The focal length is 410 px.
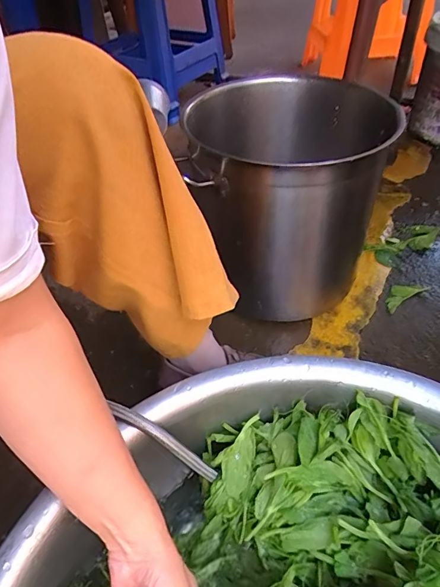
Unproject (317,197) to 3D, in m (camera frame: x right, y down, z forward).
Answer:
(0.129, -0.127, 0.543)

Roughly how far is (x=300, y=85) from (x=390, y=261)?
366 mm

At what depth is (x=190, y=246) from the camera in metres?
0.410

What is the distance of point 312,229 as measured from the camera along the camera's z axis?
59.0 cm

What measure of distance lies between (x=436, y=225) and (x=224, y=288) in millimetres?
628

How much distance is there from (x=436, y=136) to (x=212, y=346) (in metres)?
0.928

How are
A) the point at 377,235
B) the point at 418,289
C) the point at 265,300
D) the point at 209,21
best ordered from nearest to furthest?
the point at 265,300, the point at 418,289, the point at 377,235, the point at 209,21

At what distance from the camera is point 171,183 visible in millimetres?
386

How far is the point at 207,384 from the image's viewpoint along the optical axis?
1.422ft

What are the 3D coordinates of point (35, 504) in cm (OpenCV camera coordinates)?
(-15.9, 18.3, 35.5)

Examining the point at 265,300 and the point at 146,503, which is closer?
the point at 146,503

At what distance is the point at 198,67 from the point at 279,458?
4.601 feet

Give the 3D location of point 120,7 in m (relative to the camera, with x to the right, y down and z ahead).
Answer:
(-0.342, -0.985, 1.413)

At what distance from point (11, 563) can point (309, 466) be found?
270 millimetres

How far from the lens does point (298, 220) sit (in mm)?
581

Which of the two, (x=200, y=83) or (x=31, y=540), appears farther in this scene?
(x=200, y=83)

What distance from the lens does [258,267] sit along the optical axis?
0.602m

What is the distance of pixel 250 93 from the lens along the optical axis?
71.5 cm

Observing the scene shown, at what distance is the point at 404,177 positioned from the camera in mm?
1014

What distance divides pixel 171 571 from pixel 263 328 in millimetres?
426

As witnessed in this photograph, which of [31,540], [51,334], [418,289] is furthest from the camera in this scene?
[418,289]

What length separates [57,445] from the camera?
0.305 meters

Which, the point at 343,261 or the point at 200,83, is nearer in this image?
the point at 343,261
